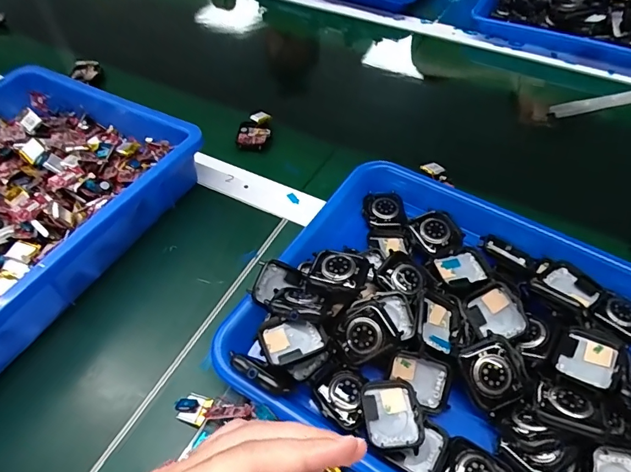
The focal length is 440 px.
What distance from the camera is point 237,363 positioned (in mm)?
276

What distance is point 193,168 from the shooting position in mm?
431

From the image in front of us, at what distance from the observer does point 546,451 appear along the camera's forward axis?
10.23 inches

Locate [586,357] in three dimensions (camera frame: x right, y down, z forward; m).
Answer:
(0.182, 0.082, 0.294)

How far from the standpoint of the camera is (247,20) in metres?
1.22

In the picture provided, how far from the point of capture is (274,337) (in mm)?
294

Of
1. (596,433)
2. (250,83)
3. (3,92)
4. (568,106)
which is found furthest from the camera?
(250,83)

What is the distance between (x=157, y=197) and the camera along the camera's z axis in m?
0.39

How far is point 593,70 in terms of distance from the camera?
24.26 inches

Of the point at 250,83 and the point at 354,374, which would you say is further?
the point at 250,83

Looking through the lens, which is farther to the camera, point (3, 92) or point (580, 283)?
point (3, 92)

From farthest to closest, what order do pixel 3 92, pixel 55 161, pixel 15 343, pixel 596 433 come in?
pixel 3 92, pixel 55 161, pixel 15 343, pixel 596 433

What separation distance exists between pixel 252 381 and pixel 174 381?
0.289 ft

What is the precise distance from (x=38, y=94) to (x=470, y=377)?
0.51m

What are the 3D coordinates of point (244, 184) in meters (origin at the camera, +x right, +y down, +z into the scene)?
(-0.074, -0.054, 0.453)

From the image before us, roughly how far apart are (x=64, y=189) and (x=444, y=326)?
1.122 feet

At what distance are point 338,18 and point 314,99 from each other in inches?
28.90

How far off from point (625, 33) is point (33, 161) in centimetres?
76.4

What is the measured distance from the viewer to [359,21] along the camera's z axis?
76.1cm

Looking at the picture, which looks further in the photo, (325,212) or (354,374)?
(325,212)

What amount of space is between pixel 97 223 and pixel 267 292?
0.14m

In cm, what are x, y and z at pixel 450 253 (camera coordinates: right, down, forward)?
(10.9, 1.4, 35.1)

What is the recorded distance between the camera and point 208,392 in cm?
33.3
